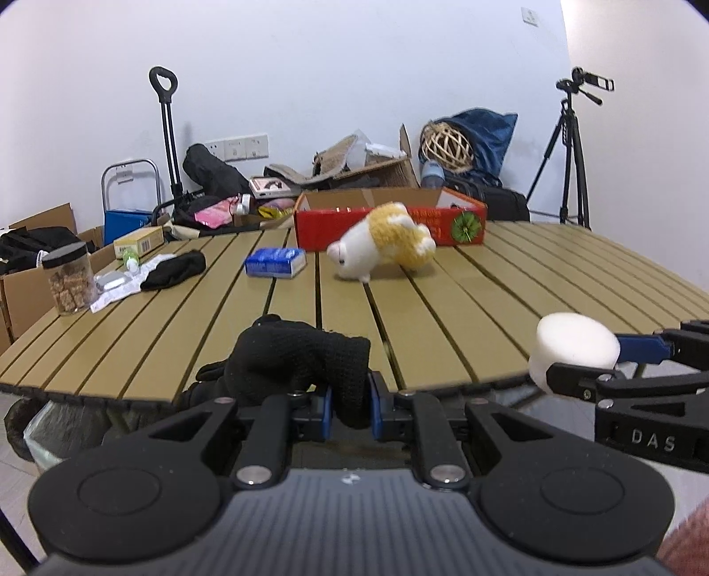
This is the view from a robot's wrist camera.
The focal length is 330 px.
nearer the camera? pixel (275, 302) or the black glove near (292, 363)
Answer:
The black glove near (292, 363), I think.
Does pixel (156, 280) appear closer to the camera than pixel (356, 194) in this picture?
Answer:
Yep.
Which is nearer to the camera, would you say: pixel (369, 200) or pixel (484, 383)?
Answer:
That would be pixel (484, 383).
What depth would a depth sensor at the camera report for pixel (356, 294), in m? Round it.
Answer:
The camera is 0.40m from pixel (356, 294).
I'd like the distance from the camera to pixel (605, 411). Use m. Round it.
Answer:
The camera is 0.10m from pixel (605, 411).
How far from the black glove near (292, 363) is pixel (484, 383), in m? Round it.
Answer:
It's about 0.17m.
Could you work out the distance between pixel (156, 280) and pixel (275, 302), in m? Round it.
Answer:
It's about 0.21m.
